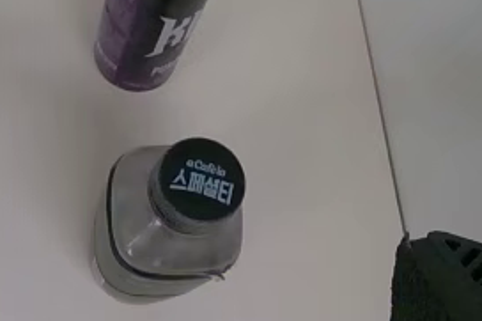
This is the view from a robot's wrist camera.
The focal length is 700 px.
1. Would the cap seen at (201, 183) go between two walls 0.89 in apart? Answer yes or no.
No
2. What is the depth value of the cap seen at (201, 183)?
11.7 in
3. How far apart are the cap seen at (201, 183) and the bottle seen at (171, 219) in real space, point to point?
0.8 in
